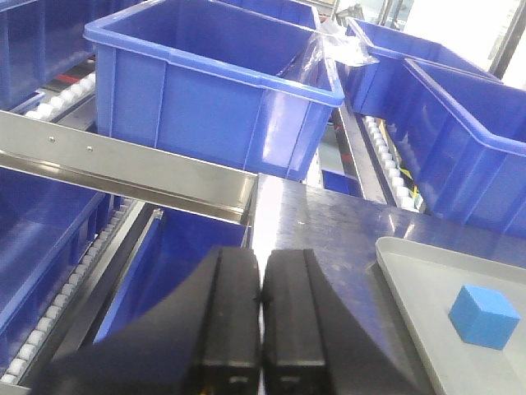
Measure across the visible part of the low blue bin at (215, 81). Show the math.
Actual span ≈ 31.9 cm
Opposite edges: (97, 52), (330, 110)
Span in the image = √((330 − 97)² + (110 − 52)²) = 240 px
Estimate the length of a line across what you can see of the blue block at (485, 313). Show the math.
Actual span ≈ 5.1 cm
Opposite edges: (471, 342), (496, 291)
Span in the image = √((496 − 471)² + (342 − 291)²) = 57 px
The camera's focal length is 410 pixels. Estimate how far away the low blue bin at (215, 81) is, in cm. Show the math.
Distance = focal length × actual span ÷ span in the image = 410 × 31.9 ÷ 240 = 54.5 cm
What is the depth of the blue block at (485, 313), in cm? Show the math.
Distance = focal length × actual span ÷ span in the image = 410 × 5.1 ÷ 57 = 36.7 cm
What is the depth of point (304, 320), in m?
0.08
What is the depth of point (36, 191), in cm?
104.6
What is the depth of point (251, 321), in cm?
8.5
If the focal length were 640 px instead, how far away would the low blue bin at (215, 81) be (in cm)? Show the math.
Distance = focal length × actual span ÷ span in the image = 640 × 31.9 ÷ 240 = 85.1 cm
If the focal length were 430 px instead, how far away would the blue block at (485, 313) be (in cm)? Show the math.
Distance = focal length × actual span ÷ span in the image = 430 × 5.1 ÷ 57 = 38.5 cm
